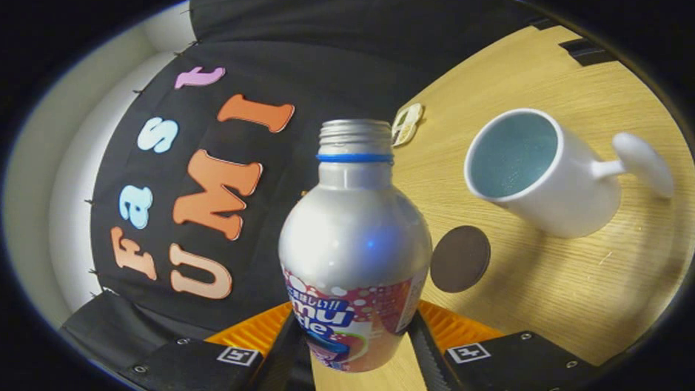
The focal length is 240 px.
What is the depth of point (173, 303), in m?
0.720
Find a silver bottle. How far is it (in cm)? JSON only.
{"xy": [354, 247], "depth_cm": 8.2}
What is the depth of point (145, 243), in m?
0.666
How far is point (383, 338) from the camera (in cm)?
10.4
